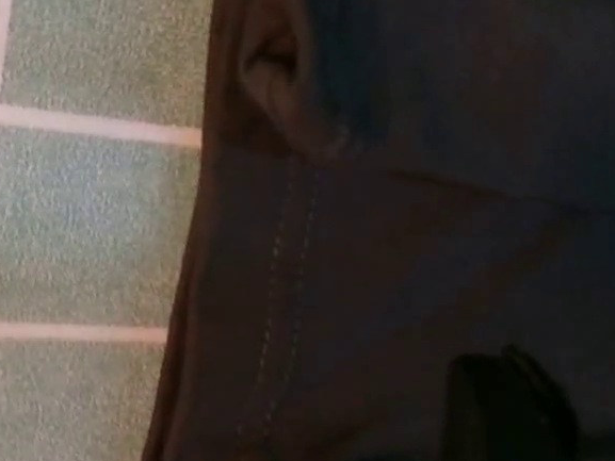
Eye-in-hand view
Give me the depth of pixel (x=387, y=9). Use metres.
0.196 meters.
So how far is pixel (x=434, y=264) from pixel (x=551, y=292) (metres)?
0.032 meters.
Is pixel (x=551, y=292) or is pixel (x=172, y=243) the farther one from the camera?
Pixel (x=551, y=292).
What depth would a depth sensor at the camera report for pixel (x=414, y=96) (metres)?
0.200 meters.
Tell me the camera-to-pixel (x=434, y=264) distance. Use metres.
0.213 meters.
